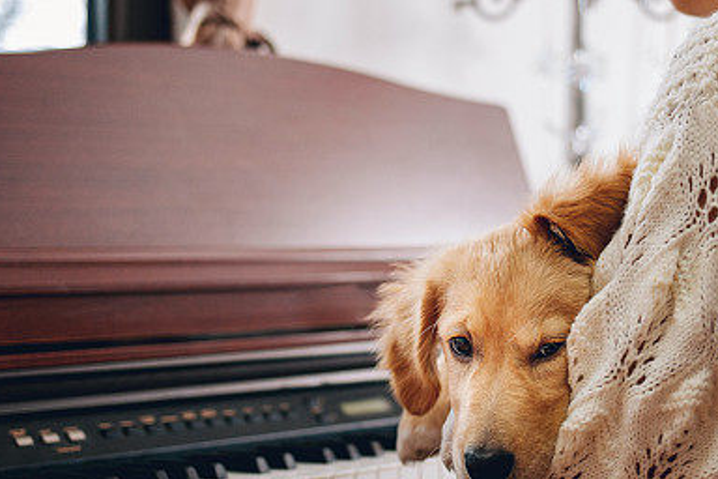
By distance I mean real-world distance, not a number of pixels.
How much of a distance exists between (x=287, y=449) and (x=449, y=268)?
459 millimetres

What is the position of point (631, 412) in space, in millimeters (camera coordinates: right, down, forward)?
(237, 150, 995)

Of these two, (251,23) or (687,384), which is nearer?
(687,384)

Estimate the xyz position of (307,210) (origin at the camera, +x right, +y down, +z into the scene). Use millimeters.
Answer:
(-85, -49, 1920)

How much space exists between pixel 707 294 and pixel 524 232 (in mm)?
254

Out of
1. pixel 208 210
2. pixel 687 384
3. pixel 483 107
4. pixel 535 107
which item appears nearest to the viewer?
pixel 687 384

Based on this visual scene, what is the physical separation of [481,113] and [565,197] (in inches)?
46.5

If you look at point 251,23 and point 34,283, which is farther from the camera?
point 251,23

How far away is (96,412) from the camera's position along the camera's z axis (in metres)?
1.53

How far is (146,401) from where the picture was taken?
1.57 metres

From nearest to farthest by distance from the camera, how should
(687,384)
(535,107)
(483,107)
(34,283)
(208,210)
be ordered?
(687,384) < (34,283) < (208,210) < (483,107) < (535,107)

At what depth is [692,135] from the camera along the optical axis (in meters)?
1.00

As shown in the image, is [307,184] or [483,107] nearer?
[307,184]

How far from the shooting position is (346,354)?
178 centimetres

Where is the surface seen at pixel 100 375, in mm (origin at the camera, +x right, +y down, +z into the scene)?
(-343, 179, 1560)

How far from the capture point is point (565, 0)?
3665 millimetres

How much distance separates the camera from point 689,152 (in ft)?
3.27

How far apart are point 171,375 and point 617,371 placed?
78cm

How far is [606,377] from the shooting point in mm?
1009

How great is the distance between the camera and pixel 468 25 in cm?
336

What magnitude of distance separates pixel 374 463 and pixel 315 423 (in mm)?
122

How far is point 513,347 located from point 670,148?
0.25m

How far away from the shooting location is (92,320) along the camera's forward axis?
1557 millimetres
